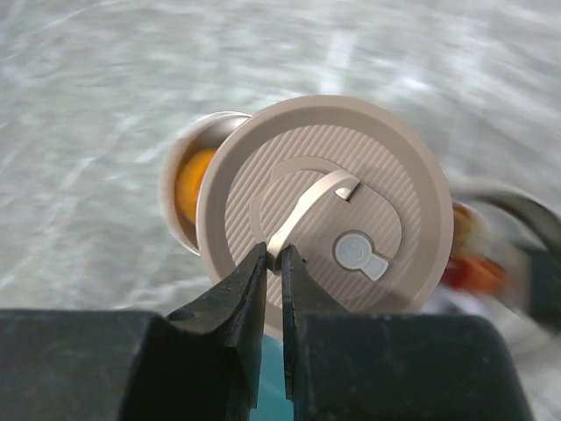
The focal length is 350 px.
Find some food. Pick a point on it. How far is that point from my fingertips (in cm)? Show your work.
Where the fingertips would meet: pixel (274, 251), depth ≈ 14.9 cm
Food: pixel (189, 180), depth ≈ 25.5 cm
Ahead = object depth - fingertip depth = 25.5 - 14.9 = 10.6 cm
Right of the fingertips ≈ -6.7 cm
Down from the fingertips ≈ -4.0 cm
Straight-line distance = sqrt(ahead^2 + right^2 + down^2) = sqrt(10.6^2 + (-6.7)^2 + (-4.0)^2) = 13.2 cm
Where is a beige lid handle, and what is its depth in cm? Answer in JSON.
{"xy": [339, 181], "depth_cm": 14.6}
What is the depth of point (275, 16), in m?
0.31
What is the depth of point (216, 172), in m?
0.16
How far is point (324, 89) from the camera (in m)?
0.29
